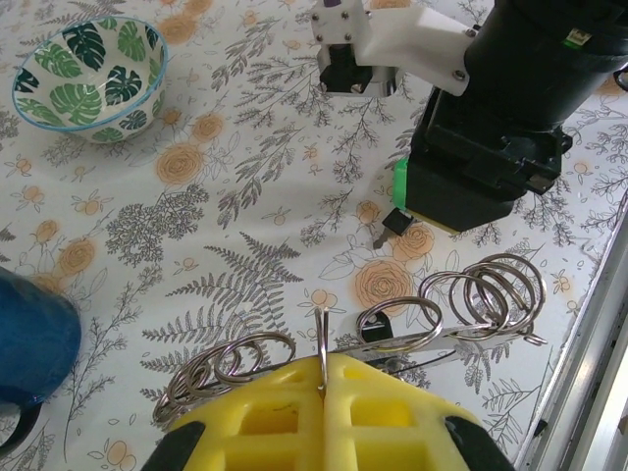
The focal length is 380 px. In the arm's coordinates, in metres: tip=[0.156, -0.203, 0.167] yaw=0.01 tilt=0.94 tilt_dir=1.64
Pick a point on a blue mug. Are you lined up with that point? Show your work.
Blue mug: pixel (40, 323)
Going straight down, the gripper lands at: (346, 410)
Offset right in the image ≈ -0.176 m
Offset up in the image ≈ 0.046 m
Image right, in the arm's axes = (cos(yaw), sin(yaw)) = (cos(0.01), sin(0.01)) = (1.000, 0.010)
Image up, in the arm's axes = (-sin(yaw), cos(yaw)) = (-0.010, 1.000)
Move = offset right × image right + offset up × image up = -0.176 × (1.000, 0.010) + 0.046 × (-0.010, 1.000) = (-0.176, 0.044) m
Target = tip + move = (0.156, -0.203) + (-0.176, 0.044) = (-0.020, -0.159) m
Length of the move = √((-0.176)² + 0.044²) = 0.181 m
Lined up (within 0.02 m)? 0.181 ≥ 0.02, so no
